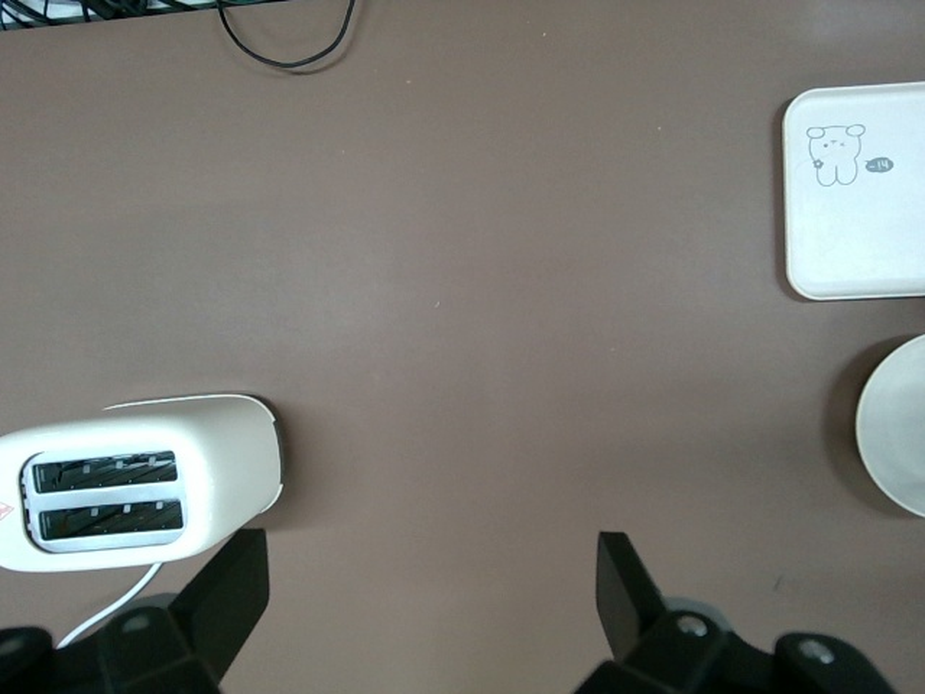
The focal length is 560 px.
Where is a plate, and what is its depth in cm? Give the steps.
Location: (853, 138)
Edges: (854, 87), (854, 298)
Span in pixels = 298 - 87 = 211 px
True span ≈ 22.3 cm
Depth = focal length · true span / span in pixels = 560 · 22.3 / 211 = 59.2 cm
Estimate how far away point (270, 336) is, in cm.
63.2
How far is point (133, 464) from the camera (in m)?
0.560
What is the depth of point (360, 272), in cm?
62.5
